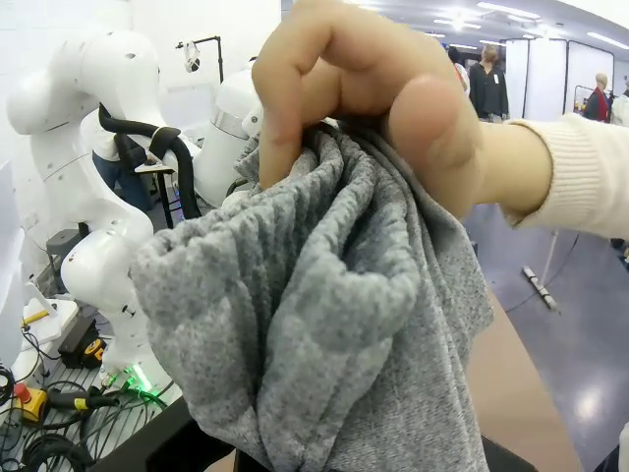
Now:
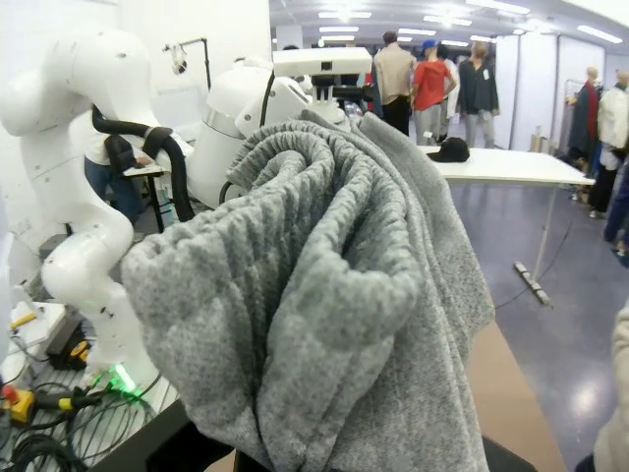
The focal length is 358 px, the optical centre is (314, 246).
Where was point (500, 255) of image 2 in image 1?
[509, 259]
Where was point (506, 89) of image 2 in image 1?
[516, 94]
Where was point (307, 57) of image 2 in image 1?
moved
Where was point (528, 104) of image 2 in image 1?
[537, 109]
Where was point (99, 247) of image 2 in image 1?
[119, 244]
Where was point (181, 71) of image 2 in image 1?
[194, 69]
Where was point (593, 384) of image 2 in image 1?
[597, 390]
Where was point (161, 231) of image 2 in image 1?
[172, 228]
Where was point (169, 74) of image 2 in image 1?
[182, 71]
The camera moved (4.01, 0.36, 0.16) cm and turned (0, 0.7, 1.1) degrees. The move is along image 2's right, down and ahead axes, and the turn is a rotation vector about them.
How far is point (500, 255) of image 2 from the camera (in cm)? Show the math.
Same point in image 1: (509, 259)
Lens distortion: too large to triangulate
Estimated depth ≈ 251.6 cm
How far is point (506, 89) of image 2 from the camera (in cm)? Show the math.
Same point in image 1: (516, 94)
Lens distortion: too large to triangulate
Estimated depth ≈ 505.8 cm
